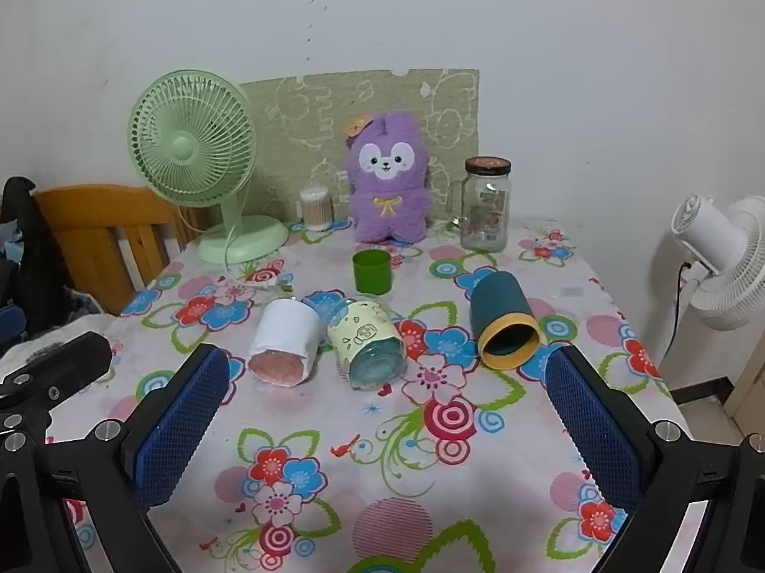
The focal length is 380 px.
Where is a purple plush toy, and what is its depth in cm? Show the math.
Location: (388, 157)
Edges: (383, 115), (393, 238)
Size in pixels = √((393 − 383)² + (238 − 115)²) = 123 px
Real size ≈ 21.7 cm
Distance = focal length × real size / size in pixels = 380 × 21.7 / 123 = 67.0 cm
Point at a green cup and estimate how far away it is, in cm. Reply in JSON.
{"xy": [370, 266], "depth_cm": 53.6}
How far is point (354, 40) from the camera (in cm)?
61.1
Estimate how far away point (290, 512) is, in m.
0.23
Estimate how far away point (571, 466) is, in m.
0.25
